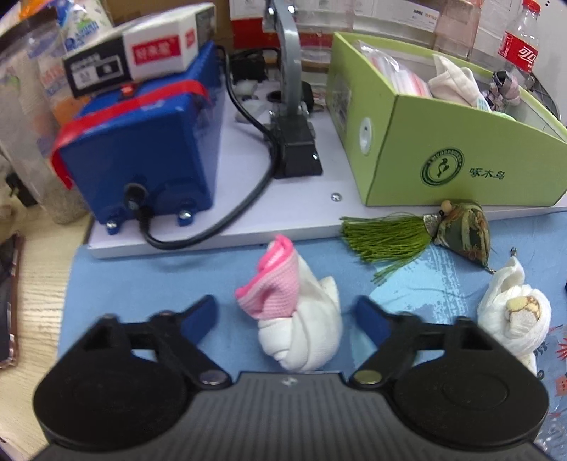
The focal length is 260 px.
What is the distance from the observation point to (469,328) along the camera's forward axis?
7.7 centimetres

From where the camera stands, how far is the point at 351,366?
0.440ft

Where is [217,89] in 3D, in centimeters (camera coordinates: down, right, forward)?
(-13.7, -6.9, 21.3)

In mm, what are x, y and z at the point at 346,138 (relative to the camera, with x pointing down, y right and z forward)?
(-80, 45, 203)

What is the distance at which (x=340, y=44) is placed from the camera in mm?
184

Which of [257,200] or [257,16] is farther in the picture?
[257,16]

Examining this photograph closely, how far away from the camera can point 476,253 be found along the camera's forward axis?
157 mm

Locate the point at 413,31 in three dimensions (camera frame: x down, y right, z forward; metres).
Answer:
(-0.268, 0.159, 0.240)

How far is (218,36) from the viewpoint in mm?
281

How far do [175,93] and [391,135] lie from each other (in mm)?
123

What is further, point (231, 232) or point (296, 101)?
point (296, 101)

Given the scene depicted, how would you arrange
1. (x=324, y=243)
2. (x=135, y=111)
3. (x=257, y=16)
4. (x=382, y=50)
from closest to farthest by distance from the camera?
(x=135, y=111)
(x=324, y=243)
(x=382, y=50)
(x=257, y=16)

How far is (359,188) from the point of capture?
18.4 cm

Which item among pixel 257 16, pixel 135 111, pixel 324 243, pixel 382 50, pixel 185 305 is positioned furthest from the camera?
pixel 257 16

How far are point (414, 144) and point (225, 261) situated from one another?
13.9 cm

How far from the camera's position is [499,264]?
0.563ft

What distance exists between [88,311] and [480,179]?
30.5cm

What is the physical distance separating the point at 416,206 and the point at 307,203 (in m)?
0.08

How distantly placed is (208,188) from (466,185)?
18.6 centimetres

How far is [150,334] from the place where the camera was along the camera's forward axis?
80 mm

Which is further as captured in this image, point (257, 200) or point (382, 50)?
point (382, 50)

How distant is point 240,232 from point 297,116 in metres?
0.10

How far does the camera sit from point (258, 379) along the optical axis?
59 mm
